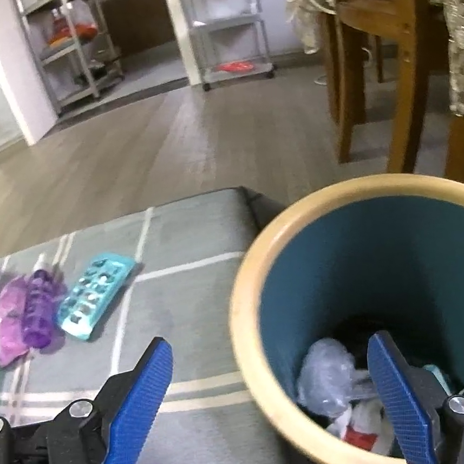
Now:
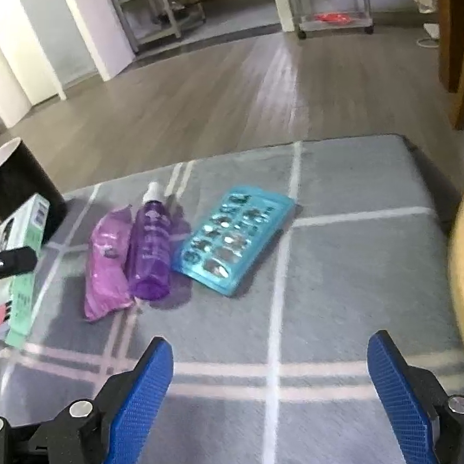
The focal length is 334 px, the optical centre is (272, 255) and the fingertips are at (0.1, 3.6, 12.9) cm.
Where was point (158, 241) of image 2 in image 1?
[40, 302]
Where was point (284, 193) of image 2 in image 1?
[132, 254]
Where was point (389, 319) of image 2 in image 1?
[194, 351]
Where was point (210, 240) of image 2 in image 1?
[76, 298]
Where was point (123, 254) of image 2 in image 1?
[21, 313]
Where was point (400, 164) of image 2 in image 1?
[227, 218]
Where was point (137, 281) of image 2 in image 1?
[25, 334]
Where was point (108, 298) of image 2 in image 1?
[11, 348]
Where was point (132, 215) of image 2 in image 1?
[26, 282]
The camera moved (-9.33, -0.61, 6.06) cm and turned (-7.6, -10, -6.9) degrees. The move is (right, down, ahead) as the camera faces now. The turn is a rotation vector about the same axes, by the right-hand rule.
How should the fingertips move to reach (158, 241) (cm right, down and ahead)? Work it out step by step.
Same point in image 1: (40, 302)
Lens distortion: too large to triangulate
Depth: about 25.0 cm
Right of the camera: about -9.0 cm
Down from the camera: about -1.2 cm
Offset = (right, down, depth) - fingertips = (-9.0, -1.2, 25.0) - (0.1, 3.6, 12.9) = (-9.1, -4.8, 12.1) cm
If I closed now, would that point be between the fingertips? no
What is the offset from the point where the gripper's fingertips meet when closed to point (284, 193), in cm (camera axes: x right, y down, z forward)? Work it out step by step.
Same point in image 1: (132, 254)
Lens distortion: too large to triangulate
Depth: about 28.4 cm
Right of the camera = (x - centre x) * depth / focal length = (284 - 272) * 28.4 / 334 = 1.0 cm
Down from the camera = (y - centre y) * depth / focal length = (193 - 255) * 28.4 / 334 = -5.3 cm
Offset = (right, down, depth) - fingertips = (1.0, -5.3, 28.4) - (0.1, 3.6, 12.9) = (0.9, -8.9, 15.5) cm
If I closed now, would that point be between the fingertips? no
